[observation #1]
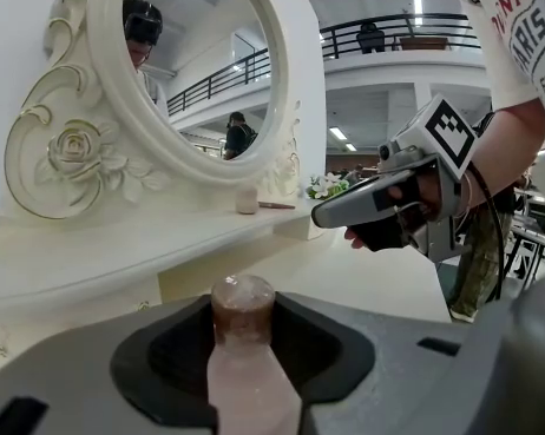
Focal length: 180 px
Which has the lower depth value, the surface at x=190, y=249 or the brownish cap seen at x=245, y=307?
Closer: the brownish cap seen at x=245, y=307
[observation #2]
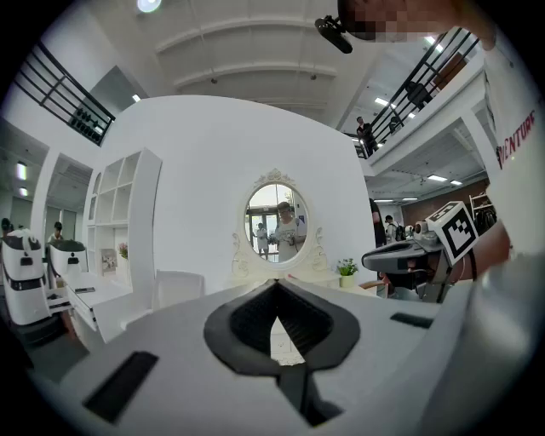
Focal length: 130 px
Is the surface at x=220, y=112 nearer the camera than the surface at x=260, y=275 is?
no
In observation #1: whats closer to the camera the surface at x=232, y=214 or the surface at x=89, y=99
The nearer one is the surface at x=89, y=99.
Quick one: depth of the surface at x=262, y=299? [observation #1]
The camera is 8.6 cm from the surface at x=262, y=299.
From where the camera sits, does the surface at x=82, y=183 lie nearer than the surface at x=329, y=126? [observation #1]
yes
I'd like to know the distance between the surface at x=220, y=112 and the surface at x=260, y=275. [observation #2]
158.1 cm
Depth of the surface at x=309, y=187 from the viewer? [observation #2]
Close to 94.5 cm.
